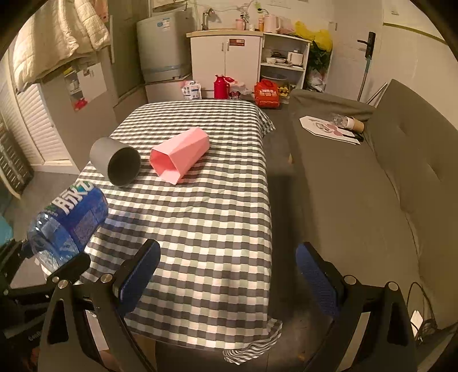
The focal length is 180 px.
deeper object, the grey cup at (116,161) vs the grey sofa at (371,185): the grey sofa
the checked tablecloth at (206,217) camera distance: 23.7 centimetres
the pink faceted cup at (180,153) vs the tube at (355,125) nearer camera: the pink faceted cup
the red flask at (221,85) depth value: 133.5 centimetres
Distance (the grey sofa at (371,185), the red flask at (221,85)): 136.0 centimetres
